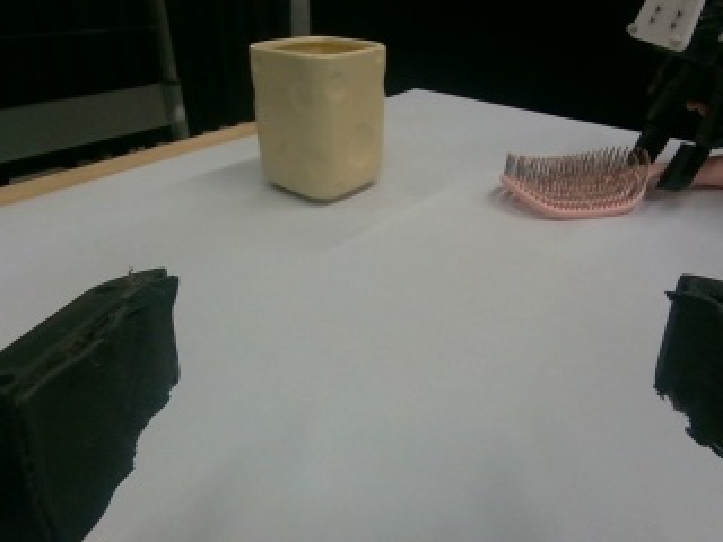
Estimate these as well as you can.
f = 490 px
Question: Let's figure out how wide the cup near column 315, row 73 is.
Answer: 98 mm.

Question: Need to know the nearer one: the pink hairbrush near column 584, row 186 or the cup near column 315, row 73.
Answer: The cup.

